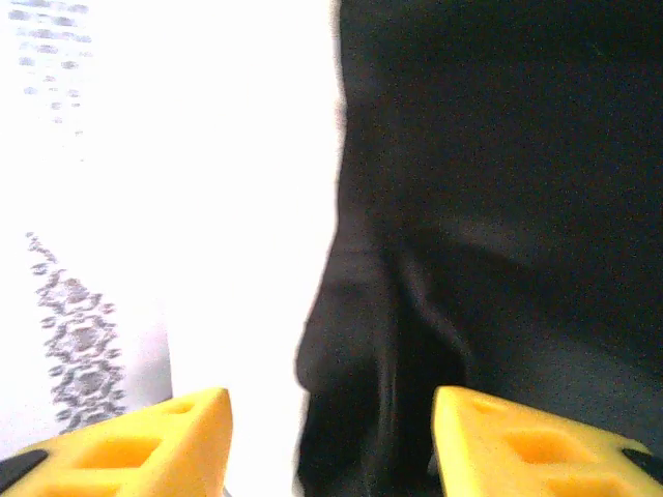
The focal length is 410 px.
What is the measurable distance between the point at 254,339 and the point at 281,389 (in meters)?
0.043

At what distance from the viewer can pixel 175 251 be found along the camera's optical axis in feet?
1.280

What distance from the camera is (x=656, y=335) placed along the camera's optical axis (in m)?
0.125

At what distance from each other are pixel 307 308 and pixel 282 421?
105mm

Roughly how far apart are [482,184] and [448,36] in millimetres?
59

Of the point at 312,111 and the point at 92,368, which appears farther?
the point at 92,368

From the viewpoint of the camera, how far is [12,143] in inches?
13.94

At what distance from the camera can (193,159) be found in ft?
1.070

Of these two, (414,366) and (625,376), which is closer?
(625,376)

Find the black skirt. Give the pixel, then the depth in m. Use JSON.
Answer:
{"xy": [487, 186], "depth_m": 0.153}

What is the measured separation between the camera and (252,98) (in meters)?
0.250

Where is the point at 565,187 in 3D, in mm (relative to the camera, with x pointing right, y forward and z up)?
(78, 135, 22)

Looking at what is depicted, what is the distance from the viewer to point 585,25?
0.124 m

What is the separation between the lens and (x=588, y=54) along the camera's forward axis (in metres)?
0.125

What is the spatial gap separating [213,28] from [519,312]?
25.2cm

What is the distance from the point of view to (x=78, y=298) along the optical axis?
0.427m

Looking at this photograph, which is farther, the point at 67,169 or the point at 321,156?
the point at 67,169

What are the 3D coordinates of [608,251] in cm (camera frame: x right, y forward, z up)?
(8.9, 13.0, 0.1)
